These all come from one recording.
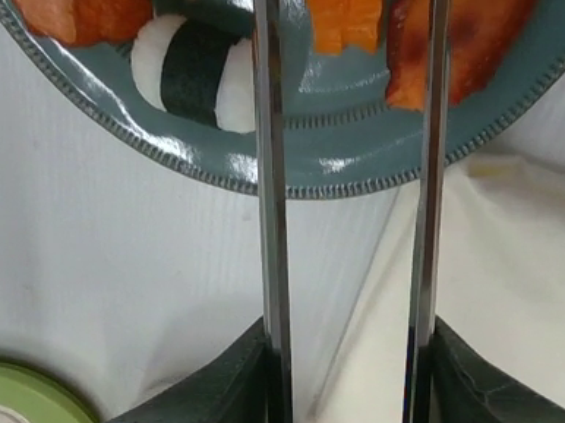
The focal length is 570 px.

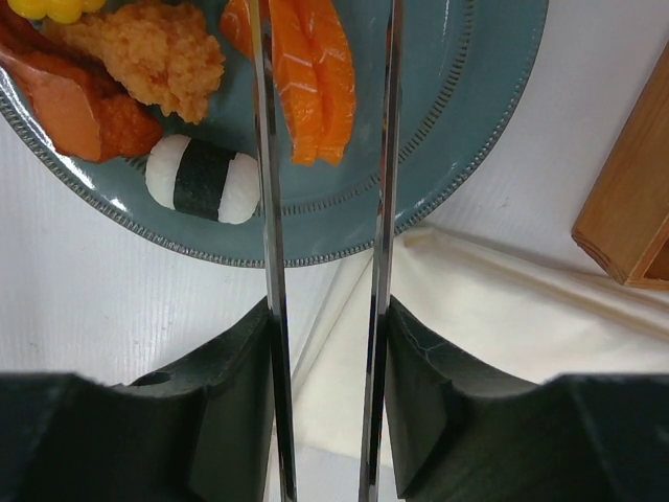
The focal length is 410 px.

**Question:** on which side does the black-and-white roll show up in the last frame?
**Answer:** left

